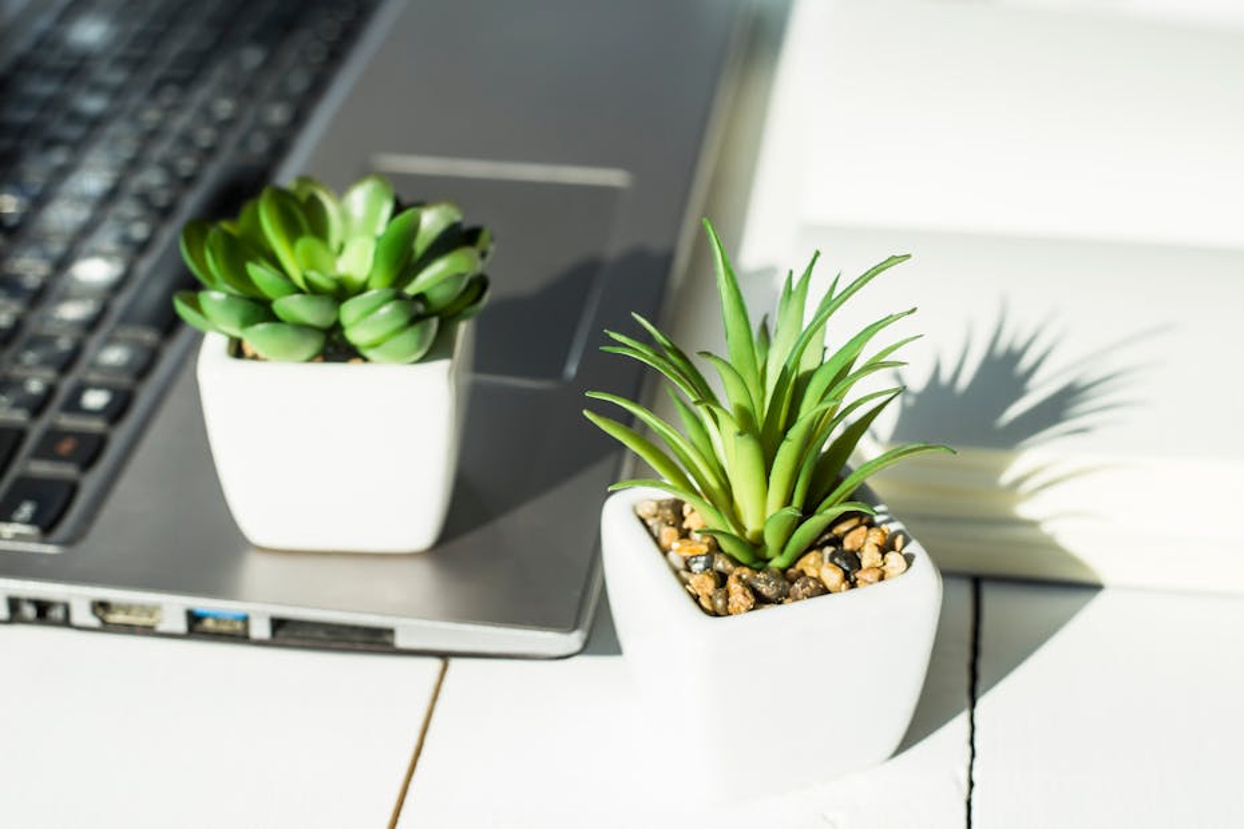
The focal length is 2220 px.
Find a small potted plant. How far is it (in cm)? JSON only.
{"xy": [769, 551], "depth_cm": 45.2}
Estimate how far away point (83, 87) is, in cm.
66.6
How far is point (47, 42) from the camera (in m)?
0.690
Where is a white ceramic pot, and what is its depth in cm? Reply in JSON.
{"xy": [768, 669], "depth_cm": 43.3}
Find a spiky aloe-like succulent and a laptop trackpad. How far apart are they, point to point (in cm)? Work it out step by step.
Spiky aloe-like succulent: pixel (764, 419), depth ≈ 44.5 cm
Laptop trackpad: pixel (530, 261), depth ≈ 57.8 cm
Offset across the image ≈ 6.6 cm
Depth offset = 57.8 − 44.5 = 13.3 cm
Straight-line distance = √(offset across the image² + depth offset²) = √(6.6² + 13.3²) = 14.8 cm
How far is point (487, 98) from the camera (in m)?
0.645
